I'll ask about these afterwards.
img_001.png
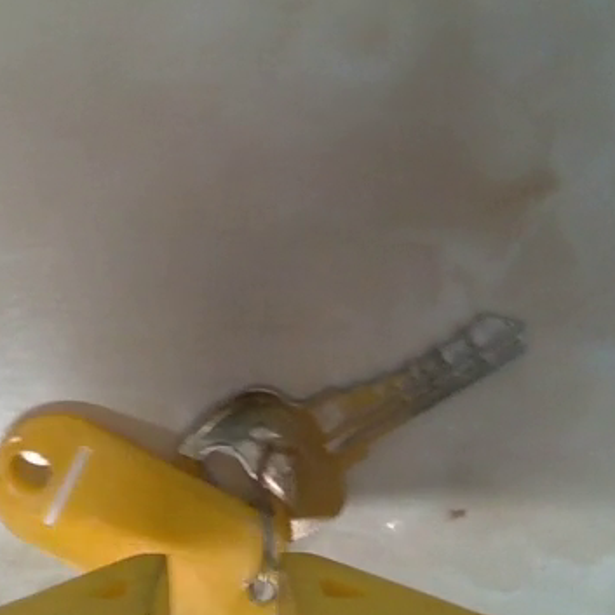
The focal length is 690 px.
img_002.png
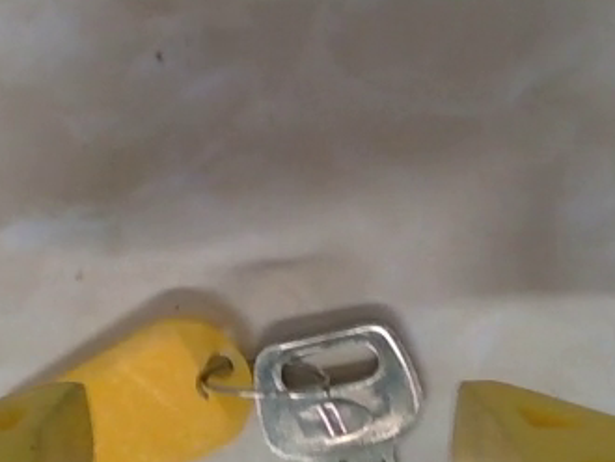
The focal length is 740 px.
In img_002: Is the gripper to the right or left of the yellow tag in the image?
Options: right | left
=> right
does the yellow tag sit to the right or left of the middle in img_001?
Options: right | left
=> left
